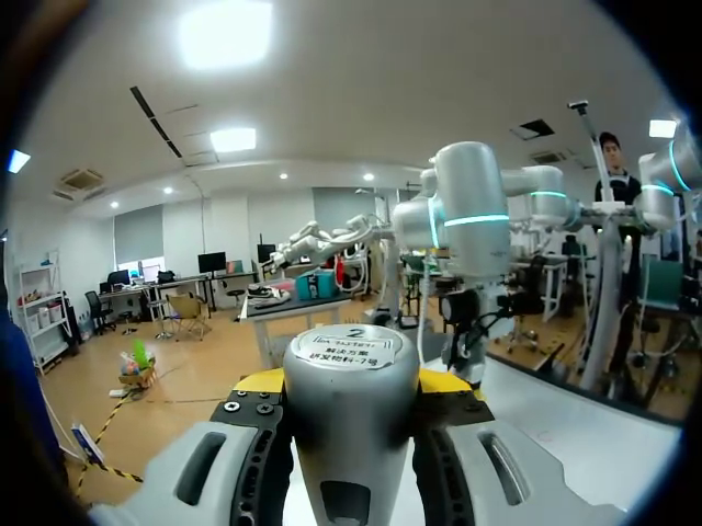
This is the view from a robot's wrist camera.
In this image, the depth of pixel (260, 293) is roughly 147.7 cm.
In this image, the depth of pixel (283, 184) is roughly 449.9 cm.
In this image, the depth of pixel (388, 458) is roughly 6.8 cm.
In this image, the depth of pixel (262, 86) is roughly 148.3 cm.
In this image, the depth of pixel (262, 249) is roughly 427.6 cm.
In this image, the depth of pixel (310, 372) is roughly 6.8 cm.
